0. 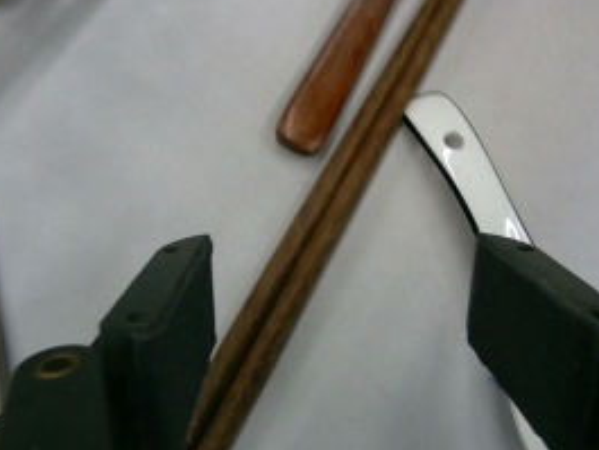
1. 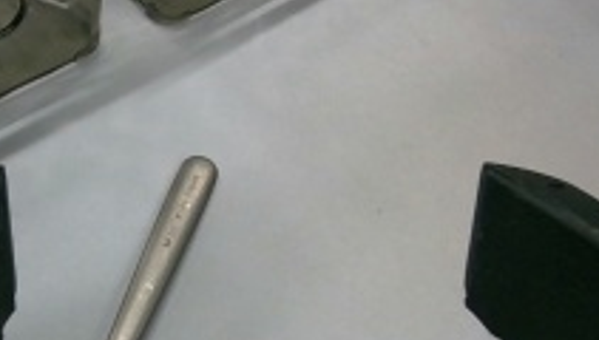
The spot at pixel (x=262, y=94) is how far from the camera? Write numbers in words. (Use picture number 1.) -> Two hundred thirty-eight millimetres.
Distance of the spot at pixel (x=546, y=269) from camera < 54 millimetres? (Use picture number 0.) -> No.
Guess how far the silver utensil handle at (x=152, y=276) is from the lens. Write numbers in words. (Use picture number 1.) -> One hundred eighty-four millimetres.
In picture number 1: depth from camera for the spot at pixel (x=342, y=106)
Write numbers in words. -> Two hundred forty-six millimetres.
